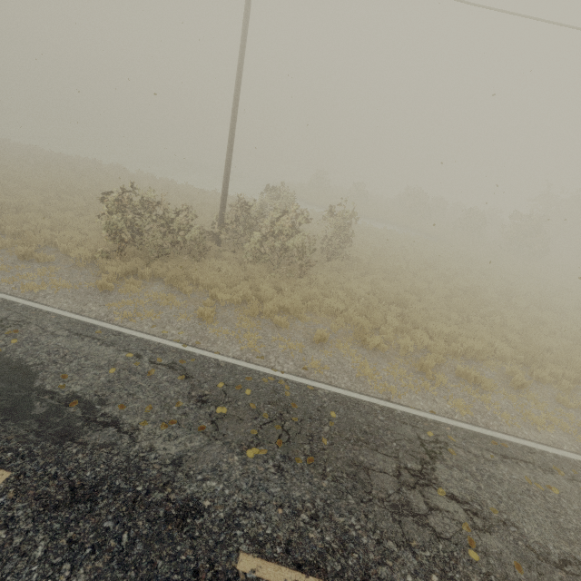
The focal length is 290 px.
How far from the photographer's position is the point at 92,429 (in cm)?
496

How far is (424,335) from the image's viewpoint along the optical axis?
9250mm

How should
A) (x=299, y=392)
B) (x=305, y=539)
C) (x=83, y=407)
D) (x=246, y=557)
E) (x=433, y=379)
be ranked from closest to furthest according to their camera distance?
(x=246, y=557) < (x=305, y=539) < (x=83, y=407) < (x=299, y=392) < (x=433, y=379)

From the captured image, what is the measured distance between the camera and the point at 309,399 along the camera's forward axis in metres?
6.49

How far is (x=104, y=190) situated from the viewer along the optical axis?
18953 mm

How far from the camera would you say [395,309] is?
36.7ft

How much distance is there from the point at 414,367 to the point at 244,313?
214 inches

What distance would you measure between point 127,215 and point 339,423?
31.2 feet

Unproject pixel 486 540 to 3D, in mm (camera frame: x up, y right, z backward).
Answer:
(-3901, 3052, -4531)

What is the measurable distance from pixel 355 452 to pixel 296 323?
15.0ft

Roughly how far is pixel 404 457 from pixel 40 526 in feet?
18.8

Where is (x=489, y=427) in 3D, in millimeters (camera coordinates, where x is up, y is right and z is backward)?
(-3255, 4748, -6922)

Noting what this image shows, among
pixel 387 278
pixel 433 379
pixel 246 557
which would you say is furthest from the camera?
pixel 387 278

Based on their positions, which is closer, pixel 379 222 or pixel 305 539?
pixel 305 539

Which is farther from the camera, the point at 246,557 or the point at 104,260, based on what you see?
the point at 104,260

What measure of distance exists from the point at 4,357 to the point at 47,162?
23.3 m

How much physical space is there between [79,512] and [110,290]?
22.0 ft

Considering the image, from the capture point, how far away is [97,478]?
4.32m

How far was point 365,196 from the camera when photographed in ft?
110

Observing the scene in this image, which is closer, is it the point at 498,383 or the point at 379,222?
the point at 498,383

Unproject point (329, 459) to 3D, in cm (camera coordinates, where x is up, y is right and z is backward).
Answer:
(-307, 70, -527)
